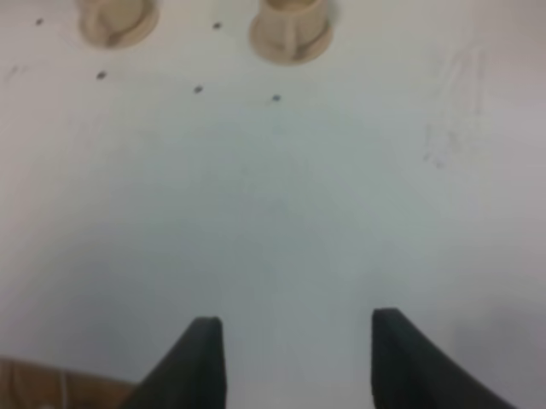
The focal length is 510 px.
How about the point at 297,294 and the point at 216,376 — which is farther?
the point at 297,294

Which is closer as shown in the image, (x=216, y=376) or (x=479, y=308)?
(x=216, y=376)

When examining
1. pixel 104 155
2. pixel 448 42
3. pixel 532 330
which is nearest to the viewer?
pixel 532 330

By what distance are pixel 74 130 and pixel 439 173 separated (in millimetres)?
297

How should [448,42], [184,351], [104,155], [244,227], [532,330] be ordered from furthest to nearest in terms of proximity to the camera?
[448,42]
[104,155]
[244,227]
[532,330]
[184,351]

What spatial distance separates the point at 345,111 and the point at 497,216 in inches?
5.60

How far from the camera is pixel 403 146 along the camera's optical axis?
1.318 ft

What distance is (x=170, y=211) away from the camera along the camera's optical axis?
1.276 feet

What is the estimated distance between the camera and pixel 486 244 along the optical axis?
35.7cm

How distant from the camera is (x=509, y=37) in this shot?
0.448 metres

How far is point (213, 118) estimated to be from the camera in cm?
43.0

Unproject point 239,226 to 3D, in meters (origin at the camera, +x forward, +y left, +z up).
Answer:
(0.379, 0.024, -0.013)

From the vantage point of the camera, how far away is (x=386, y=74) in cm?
43.8

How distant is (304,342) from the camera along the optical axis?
1.093 ft

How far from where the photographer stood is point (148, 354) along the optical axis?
1.105ft

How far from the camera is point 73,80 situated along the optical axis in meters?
0.461

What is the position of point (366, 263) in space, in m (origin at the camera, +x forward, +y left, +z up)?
(0.357, -0.066, -0.039)

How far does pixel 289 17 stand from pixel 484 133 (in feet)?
0.584

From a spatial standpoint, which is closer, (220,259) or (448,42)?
(220,259)

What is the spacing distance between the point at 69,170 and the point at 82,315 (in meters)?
0.124

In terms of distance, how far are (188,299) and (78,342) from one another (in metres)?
0.076

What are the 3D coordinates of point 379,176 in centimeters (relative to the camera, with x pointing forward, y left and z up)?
(39.1, -8.2, 2.4)
